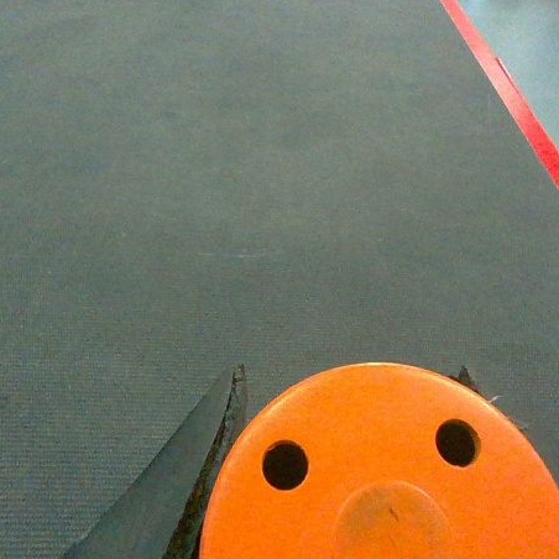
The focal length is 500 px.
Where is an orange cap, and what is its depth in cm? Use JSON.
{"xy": [390, 473], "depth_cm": 6.4}
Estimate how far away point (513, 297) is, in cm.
34.1
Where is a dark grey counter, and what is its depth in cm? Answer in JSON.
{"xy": [204, 187], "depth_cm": 39.1}
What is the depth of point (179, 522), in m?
0.061
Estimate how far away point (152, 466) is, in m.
0.067
